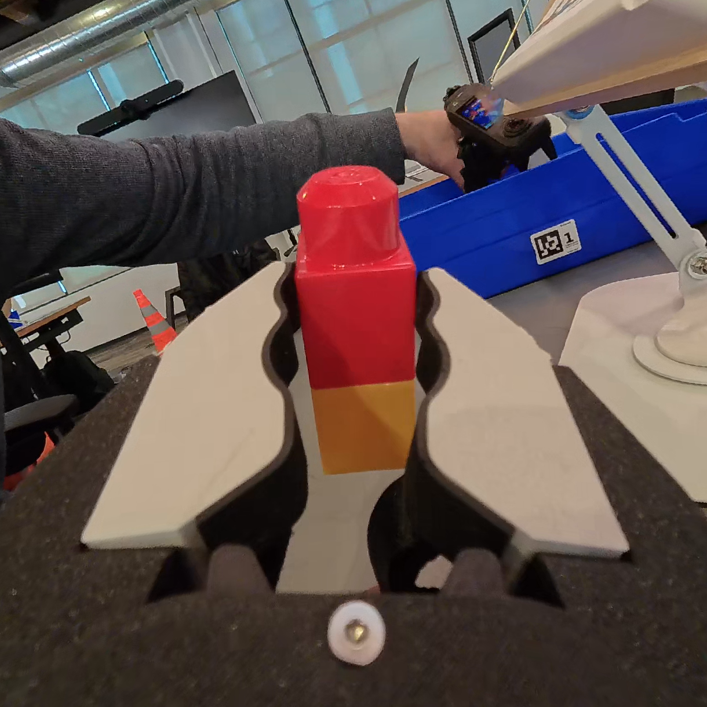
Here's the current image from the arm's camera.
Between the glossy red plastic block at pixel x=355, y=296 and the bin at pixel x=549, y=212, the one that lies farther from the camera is the bin.
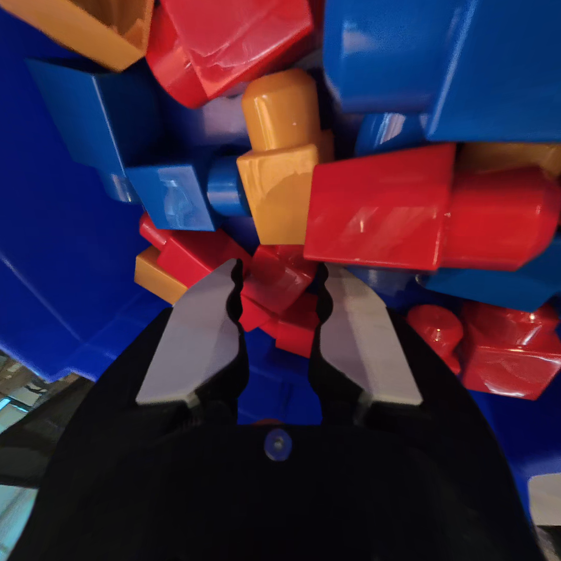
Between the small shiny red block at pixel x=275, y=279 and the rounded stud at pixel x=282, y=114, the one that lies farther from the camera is the small shiny red block.
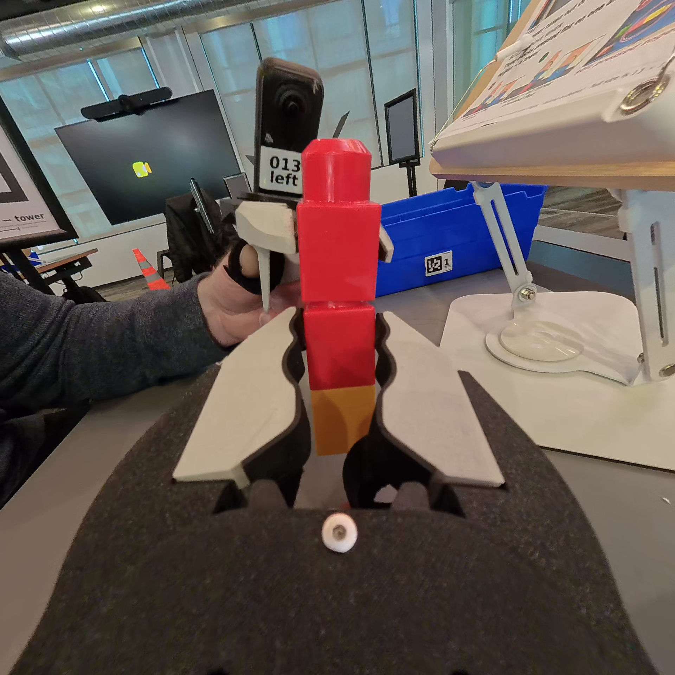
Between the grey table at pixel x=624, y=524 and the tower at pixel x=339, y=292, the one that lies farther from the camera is the grey table.
